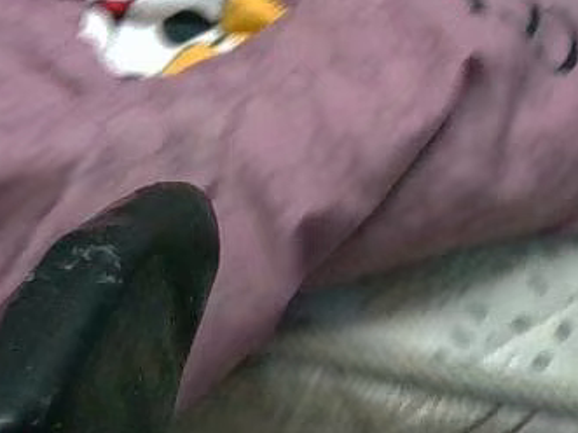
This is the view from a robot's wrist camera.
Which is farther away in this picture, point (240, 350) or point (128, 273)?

point (240, 350)

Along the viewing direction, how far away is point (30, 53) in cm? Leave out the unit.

27

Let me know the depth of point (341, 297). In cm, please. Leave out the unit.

24

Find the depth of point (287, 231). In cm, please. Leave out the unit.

18

